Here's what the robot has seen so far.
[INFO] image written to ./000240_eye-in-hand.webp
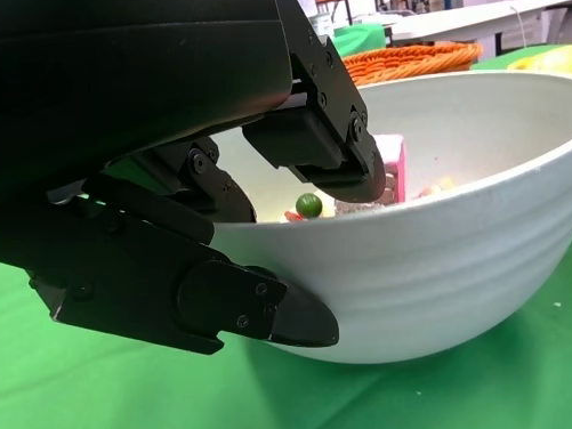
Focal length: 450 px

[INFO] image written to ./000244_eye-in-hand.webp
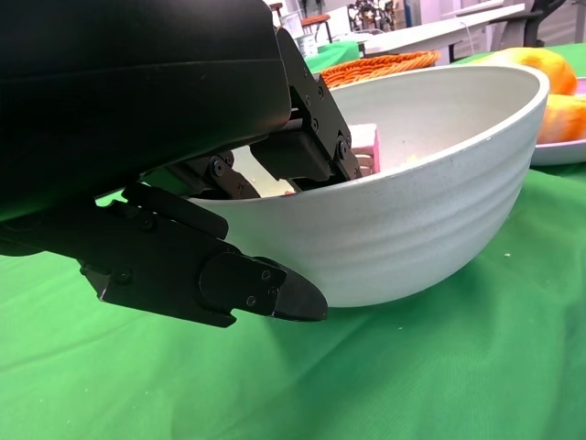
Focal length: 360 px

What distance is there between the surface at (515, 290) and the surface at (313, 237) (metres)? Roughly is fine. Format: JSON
{"estimate_m": 0.12}

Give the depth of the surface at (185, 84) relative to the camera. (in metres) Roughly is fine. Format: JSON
{"estimate_m": 0.07}

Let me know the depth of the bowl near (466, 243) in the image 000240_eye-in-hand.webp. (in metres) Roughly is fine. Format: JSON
{"estimate_m": 0.13}

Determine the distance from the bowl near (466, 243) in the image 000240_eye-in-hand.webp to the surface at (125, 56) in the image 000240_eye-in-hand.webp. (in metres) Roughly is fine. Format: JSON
{"estimate_m": 0.10}

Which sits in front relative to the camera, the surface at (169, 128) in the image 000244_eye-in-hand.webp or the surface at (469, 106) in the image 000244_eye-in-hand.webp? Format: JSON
{"estimate": "surface at (169, 128) in the image 000244_eye-in-hand.webp"}

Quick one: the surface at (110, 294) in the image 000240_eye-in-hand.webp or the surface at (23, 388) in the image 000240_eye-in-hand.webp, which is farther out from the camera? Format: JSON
{"estimate": "surface at (23, 388) in the image 000240_eye-in-hand.webp"}

